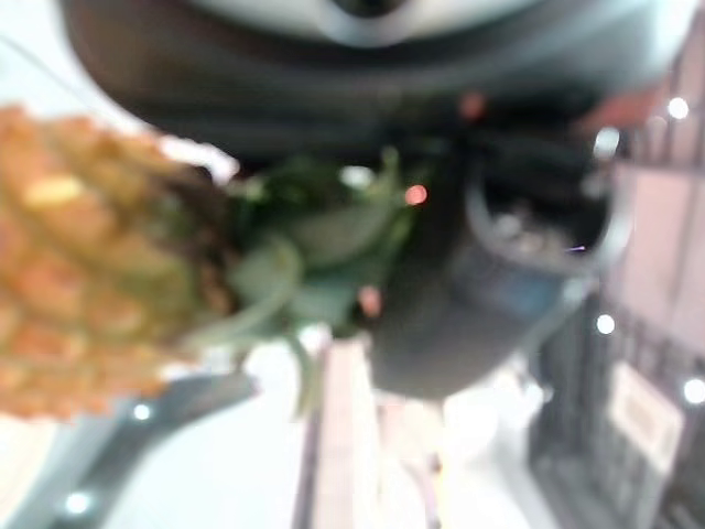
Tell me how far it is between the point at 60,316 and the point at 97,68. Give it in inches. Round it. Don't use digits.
three inches

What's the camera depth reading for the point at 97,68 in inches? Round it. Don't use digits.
two inches

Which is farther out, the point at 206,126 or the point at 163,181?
the point at 163,181

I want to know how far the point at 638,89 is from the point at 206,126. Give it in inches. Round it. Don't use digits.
three inches

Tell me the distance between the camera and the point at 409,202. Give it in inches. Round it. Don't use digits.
four inches

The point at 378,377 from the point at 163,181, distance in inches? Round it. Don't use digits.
four inches

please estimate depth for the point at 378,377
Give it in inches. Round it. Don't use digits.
four inches

